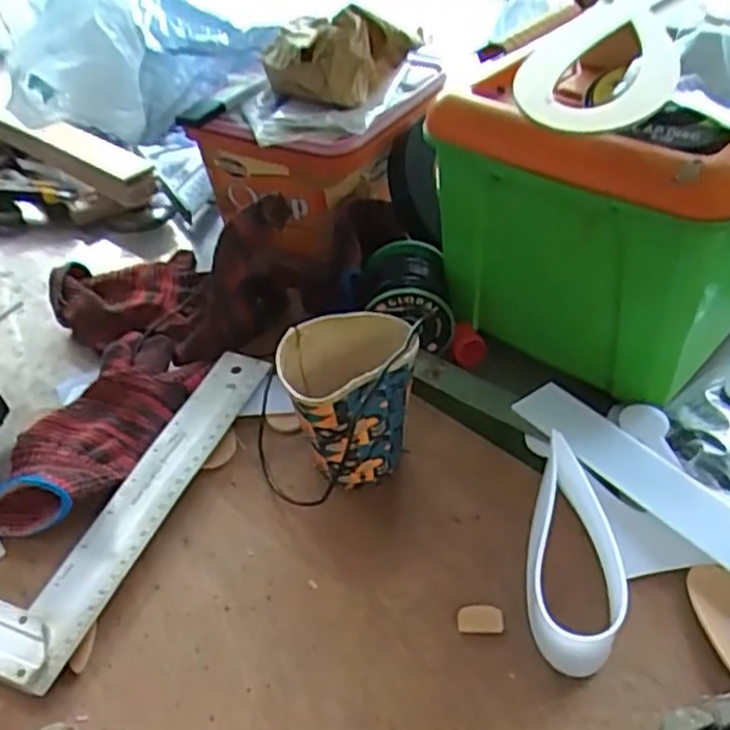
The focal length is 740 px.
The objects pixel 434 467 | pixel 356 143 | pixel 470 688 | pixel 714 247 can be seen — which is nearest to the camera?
pixel 470 688

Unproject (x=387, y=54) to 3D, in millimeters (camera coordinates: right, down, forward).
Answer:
(19, -269, 641)

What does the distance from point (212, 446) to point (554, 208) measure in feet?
0.88

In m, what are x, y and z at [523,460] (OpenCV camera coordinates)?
(0.102, 0.062, 0.476)

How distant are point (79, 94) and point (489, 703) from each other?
20.73 inches

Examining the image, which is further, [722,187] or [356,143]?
[356,143]

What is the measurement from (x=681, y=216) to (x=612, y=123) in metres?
0.06

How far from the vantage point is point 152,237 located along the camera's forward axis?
75.1 centimetres

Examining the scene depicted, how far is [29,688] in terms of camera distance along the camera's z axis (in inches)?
14.89

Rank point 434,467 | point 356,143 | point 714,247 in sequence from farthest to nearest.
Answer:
point 356,143
point 434,467
point 714,247

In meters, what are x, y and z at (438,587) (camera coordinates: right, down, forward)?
(0.041, 0.125, 0.416)

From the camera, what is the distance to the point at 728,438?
1.536ft

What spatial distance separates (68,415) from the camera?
0.51 meters

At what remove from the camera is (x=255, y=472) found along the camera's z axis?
485mm

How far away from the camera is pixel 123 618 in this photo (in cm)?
41.2

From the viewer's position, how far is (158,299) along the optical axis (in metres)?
0.63

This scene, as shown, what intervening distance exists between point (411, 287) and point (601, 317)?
0.441ft

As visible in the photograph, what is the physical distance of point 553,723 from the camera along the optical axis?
35.8cm

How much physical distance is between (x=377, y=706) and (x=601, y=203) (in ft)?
0.98

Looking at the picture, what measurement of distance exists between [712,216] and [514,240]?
0.13 meters

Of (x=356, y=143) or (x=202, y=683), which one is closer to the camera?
(x=202, y=683)

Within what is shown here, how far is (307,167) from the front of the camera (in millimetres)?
610
